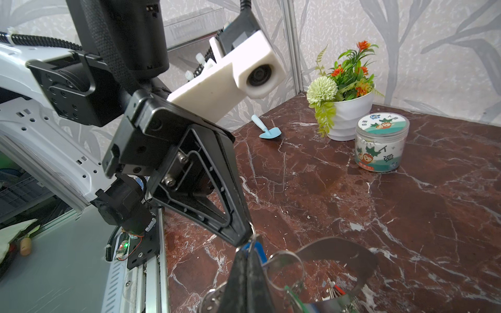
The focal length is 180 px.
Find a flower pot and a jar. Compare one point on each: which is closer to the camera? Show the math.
Flower pot: pixel (352, 109), depth ≈ 40.2 cm
Jar: pixel (381, 129), depth ≈ 33.3 cm
Comparison: 33.3 < 40.2
Closer to the camera: jar
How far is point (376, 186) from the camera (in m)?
0.347
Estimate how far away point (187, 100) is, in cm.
13.9
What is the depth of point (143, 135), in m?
0.117
